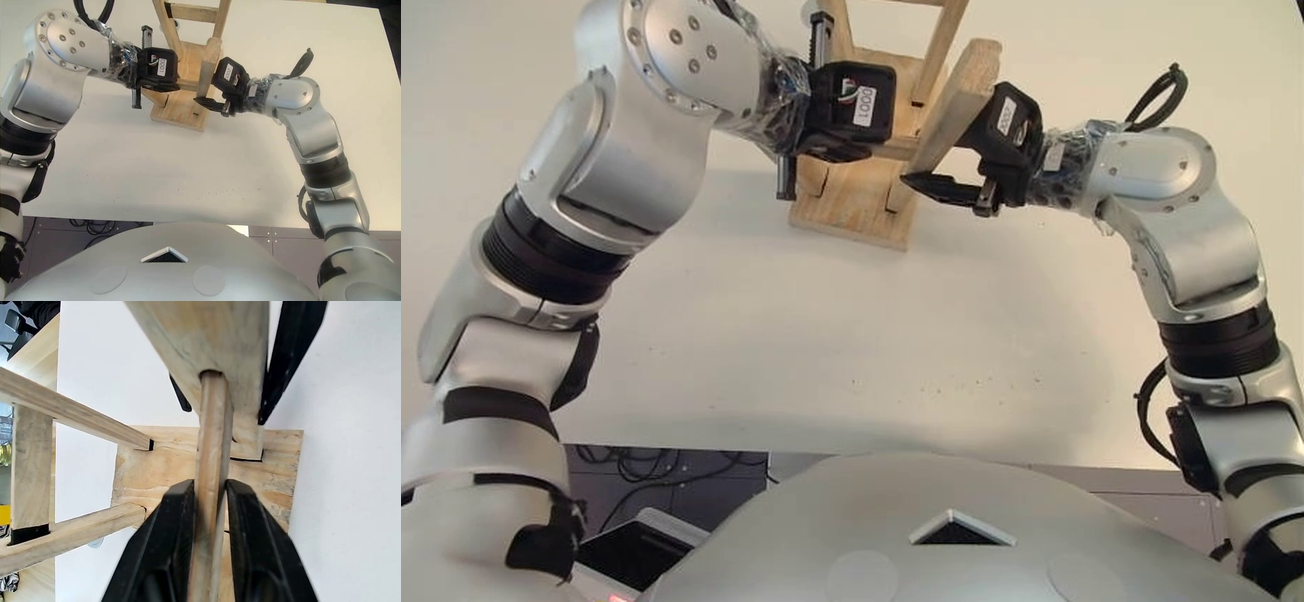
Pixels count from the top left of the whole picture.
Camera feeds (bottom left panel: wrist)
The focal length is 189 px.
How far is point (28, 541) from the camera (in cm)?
13.7
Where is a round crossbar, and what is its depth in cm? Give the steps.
Pixel: (211, 483)
Endpoints: (194, 486), (223, 487)
Size in pixels = sqrt((223 - 194)^2 + (487 - 486)^2) = 29 px
Actual size ≈ 1.3 cm
Distance = focal length * actual size / size in pixels = 189 * 1.3 / 29 = 8.5 cm
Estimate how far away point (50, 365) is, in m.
0.39
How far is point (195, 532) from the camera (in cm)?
8.3
